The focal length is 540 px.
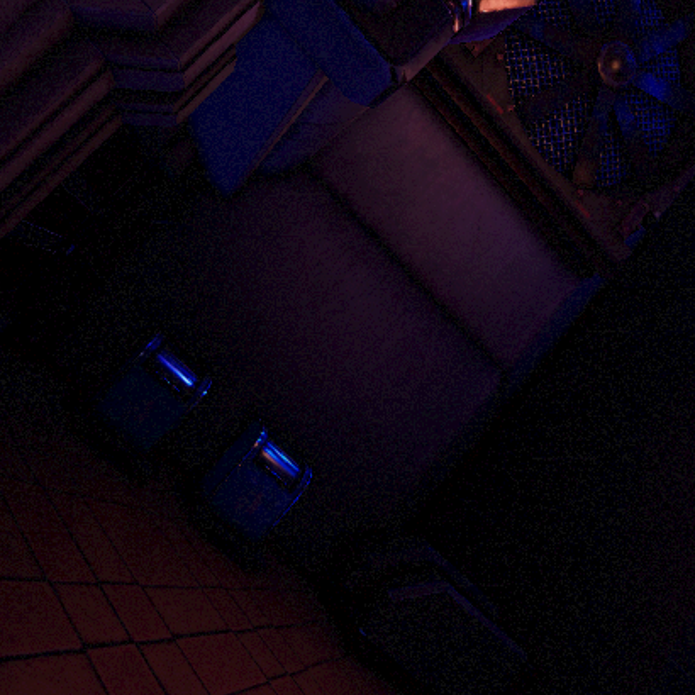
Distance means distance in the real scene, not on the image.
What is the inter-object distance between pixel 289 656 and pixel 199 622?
120 centimetres

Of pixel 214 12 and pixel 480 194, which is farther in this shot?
pixel 480 194

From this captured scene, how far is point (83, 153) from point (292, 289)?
16.9 ft

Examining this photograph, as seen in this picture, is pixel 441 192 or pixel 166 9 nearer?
pixel 166 9

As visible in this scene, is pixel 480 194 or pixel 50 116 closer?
pixel 50 116

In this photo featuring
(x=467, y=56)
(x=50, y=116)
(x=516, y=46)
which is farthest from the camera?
(x=516, y=46)

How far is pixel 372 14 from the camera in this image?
2.03 m

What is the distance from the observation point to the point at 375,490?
8.00 metres

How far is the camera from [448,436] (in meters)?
8.28

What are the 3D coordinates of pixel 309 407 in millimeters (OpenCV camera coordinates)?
(-553, 786, 7530)

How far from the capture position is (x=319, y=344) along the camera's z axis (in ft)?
24.5

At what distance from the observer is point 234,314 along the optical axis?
277 inches

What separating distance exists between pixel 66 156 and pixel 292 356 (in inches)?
212

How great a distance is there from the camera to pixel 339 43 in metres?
2.20

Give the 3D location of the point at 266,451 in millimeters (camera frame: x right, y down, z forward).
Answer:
(-957, 1172, 6361)

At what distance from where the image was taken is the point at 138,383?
5710 millimetres

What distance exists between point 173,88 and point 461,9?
1.25 metres

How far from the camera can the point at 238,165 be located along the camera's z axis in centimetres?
505

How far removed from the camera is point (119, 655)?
10.0ft

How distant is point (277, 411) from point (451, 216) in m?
3.74

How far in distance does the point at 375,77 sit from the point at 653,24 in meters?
8.22

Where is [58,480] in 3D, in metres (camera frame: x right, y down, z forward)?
(-2.23, 1.00, 4.12)

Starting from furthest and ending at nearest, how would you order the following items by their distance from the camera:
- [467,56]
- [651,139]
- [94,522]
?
[651,139] > [467,56] > [94,522]
